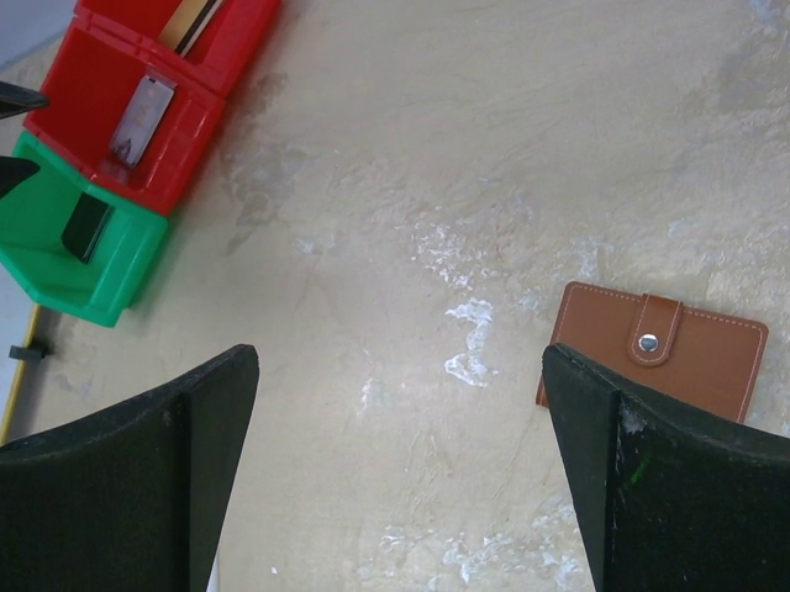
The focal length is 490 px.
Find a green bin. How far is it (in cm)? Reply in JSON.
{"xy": [94, 290], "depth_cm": 49.0}
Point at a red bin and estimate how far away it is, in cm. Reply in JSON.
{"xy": [96, 70], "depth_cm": 48.8}
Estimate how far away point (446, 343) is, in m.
0.342
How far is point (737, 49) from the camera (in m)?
0.286
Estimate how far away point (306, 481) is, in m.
0.377
